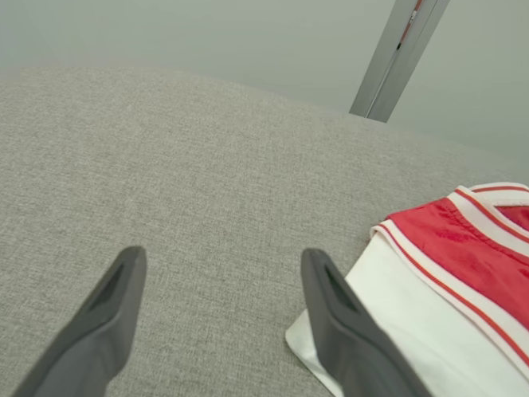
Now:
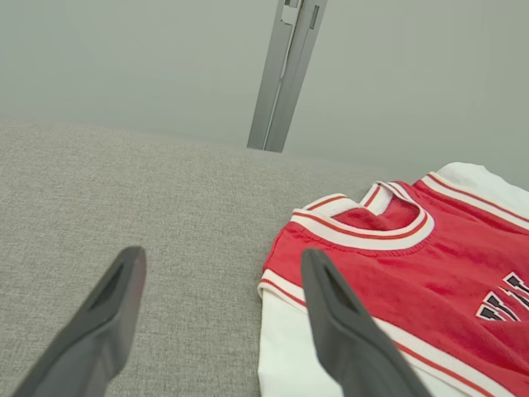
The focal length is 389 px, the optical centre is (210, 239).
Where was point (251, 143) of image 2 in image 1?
[354, 110]
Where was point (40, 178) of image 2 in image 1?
[167, 119]
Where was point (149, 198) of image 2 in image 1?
[274, 152]
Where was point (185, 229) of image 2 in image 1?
[312, 187]
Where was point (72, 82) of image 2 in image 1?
[179, 32]
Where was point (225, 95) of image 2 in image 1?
[335, 60]
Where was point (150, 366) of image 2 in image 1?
[287, 315]
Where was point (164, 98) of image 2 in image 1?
[269, 57]
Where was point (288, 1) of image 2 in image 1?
out of view
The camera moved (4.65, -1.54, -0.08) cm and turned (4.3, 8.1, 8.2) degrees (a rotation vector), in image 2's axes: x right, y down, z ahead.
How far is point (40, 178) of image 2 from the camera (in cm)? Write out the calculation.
Same point in image 1: (167, 119)
Lens distortion: small
Corrected for the turn = (167, 119) rotated by (-4.3, -8.1, -8.2) degrees = (97, 159)
Disparity in x = 97 − 40 = 57 px
Pixels from centre = 97 − 210 = -113 px
Depth = (focal length × move right − pixels from centre × move ahead) ÷ disparity = (389 × 4.65 − (-113) × (-0.08)) ÷ 57 = (1808.85 − 9.04) ÷ 57 = 1799.81 ÷ 57 = 31.6 cm
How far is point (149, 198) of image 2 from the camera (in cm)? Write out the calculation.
Same point in image 1: (274, 152)
Lens distortion: small
Corrected for the turn = (274, 152) rotated by (-4.3, -8.1, -8.2) degrees = (207, 179)
Disparity in x = 207 − 149 = 58 px
Pixels from centre = 207 − 210 = -3 px
Depth = (focal length × move right − pixels from centre × move ahead) ÷ disparity = (389 × 4.65 − (-3) × (-0.08)) ÷ 58 = (1808.85 − 0.24) ÷ 58 = 1808.61 ÷ 58 = 31.2 cm
